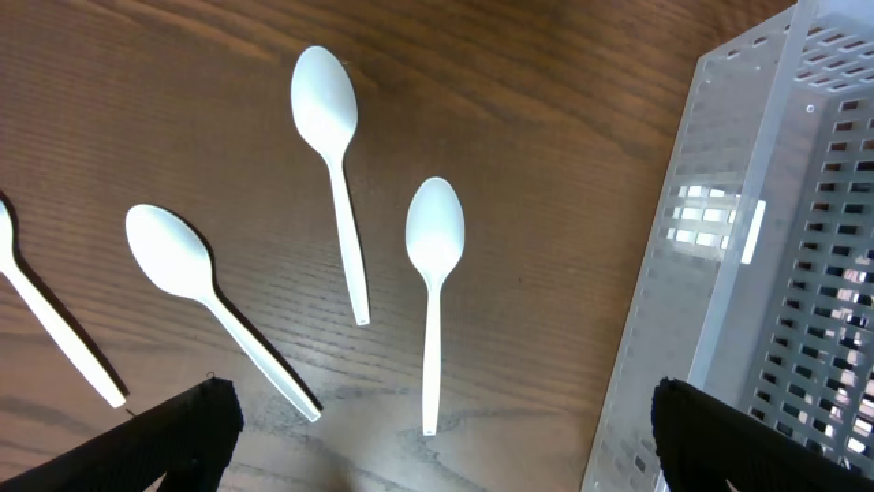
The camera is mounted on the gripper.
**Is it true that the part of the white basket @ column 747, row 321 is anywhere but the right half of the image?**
No

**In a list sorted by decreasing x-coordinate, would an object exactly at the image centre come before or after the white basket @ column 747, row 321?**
After

